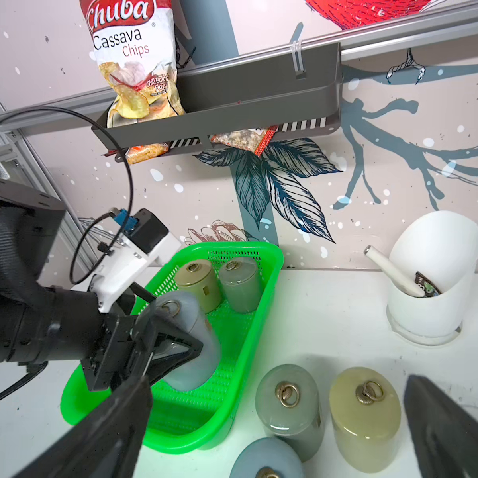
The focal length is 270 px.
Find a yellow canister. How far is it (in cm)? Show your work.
Position in the image: (195, 276)
Opposite edges: (184, 265), (220, 301)
Size in the image = √((220 − 184)² + (301 − 265)²) = 51 px
Physical size ≈ 10.8 cm
Depth = focal length × physical size / size in the image = 270 × 10.8 / 51 = 57.2 cm
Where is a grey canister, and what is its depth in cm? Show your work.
Position in the image: (238, 273)
Opposite edges: (234, 258), (248, 312)
Size in the image = √((248 − 234)² + (312 − 258)²) = 56 px
Physical size ≈ 10.8 cm
Depth = focal length × physical size / size in the image = 270 × 10.8 / 56 = 52.1 cm
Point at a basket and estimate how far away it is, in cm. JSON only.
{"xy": [192, 417], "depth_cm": 41.4}
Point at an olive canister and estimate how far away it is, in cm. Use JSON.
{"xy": [288, 407], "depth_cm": 31.0}
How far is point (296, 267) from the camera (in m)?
0.701
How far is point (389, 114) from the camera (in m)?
0.491
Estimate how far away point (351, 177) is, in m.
0.568
